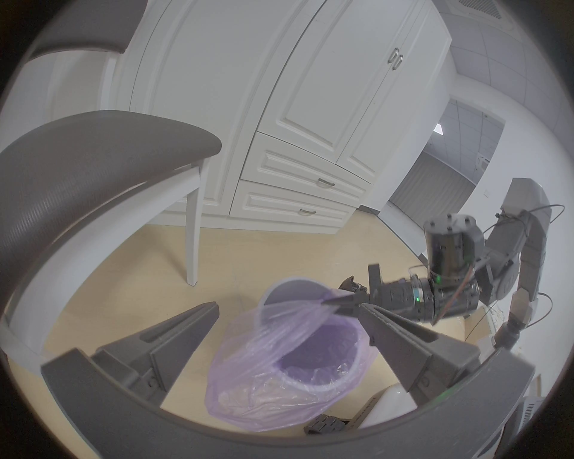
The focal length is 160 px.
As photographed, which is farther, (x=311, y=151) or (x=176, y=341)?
(x=311, y=151)

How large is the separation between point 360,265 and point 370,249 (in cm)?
37.0

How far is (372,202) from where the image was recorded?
6.864 feet

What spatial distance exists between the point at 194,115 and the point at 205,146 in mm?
341

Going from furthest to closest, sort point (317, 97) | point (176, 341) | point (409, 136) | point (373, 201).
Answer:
point (373, 201)
point (409, 136)
point (317, 97)
point (176, 341)

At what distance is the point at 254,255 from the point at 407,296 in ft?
1.954

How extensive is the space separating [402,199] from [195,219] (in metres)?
6.795

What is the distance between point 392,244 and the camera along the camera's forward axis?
1.644 meters

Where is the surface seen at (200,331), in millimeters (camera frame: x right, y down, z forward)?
(-46, 54, 67)

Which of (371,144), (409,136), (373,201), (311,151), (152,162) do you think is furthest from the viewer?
(373,201)

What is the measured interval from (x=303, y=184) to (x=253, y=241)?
35.1 centimetres

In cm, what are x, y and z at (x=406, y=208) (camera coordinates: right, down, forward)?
(452.4, -84.4, 493.5)

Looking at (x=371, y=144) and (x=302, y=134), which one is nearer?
(x=302, y=134)

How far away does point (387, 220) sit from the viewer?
2.552 meters

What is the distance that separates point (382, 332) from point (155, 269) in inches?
23.44

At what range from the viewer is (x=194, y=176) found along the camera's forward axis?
22.4 cm

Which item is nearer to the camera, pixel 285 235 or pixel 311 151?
pixel 311 151

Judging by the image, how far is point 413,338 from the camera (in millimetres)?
42

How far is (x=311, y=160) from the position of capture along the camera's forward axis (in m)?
0.610

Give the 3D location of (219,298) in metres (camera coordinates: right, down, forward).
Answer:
(-0.217, 0.218, 0.448)

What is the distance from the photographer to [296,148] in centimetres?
54.7

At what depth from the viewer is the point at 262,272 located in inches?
23.74

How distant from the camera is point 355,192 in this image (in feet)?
2.875
